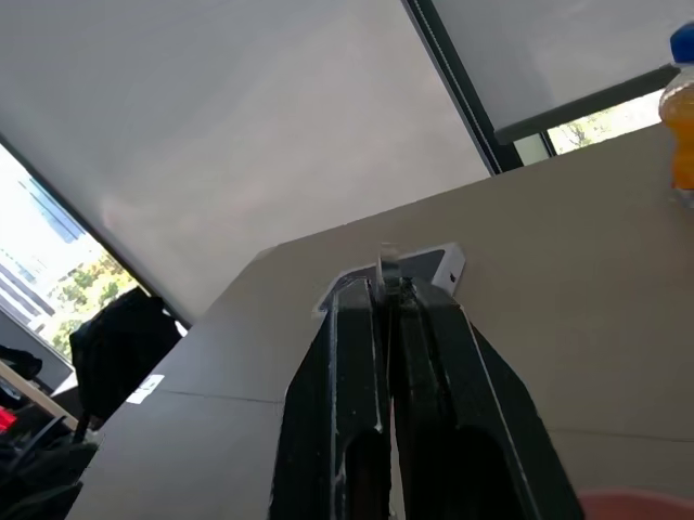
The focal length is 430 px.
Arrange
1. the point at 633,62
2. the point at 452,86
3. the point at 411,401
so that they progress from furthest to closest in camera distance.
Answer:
1. the point at 452,86
2. the point at 633,62
3. the point at 411,401

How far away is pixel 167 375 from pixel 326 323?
0.77 metres

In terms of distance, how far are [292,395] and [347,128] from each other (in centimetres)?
87.9

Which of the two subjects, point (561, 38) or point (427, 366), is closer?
point (427, 366)

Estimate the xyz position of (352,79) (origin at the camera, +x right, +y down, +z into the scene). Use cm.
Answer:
(1.9, -34.1, 82.8)

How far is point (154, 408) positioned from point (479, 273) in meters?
0.54

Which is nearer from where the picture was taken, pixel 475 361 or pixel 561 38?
pixel 475 361

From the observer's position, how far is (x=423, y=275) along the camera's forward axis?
0.46m

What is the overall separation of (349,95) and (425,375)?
854 millimetres

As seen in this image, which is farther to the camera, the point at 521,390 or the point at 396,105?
the point at 396,105

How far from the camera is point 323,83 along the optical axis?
0.86 metres

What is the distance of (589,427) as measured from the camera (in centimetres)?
27.1

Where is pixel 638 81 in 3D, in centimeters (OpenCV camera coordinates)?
(38.9, -23.3, 57.0)

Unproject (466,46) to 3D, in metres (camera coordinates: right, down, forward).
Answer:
(0.194, -0.332, 0.677)

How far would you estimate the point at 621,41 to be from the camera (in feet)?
1.83

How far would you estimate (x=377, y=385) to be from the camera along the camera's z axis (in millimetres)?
62

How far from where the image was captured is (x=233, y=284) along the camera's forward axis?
0.91 m

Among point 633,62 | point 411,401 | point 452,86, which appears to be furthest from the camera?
point 452,86

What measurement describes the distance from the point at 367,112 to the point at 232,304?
1.504ft

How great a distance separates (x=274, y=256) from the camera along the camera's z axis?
0.89 m

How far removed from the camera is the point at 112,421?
73.8 cm

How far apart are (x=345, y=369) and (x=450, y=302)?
1.05 inches

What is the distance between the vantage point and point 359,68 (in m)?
0.81
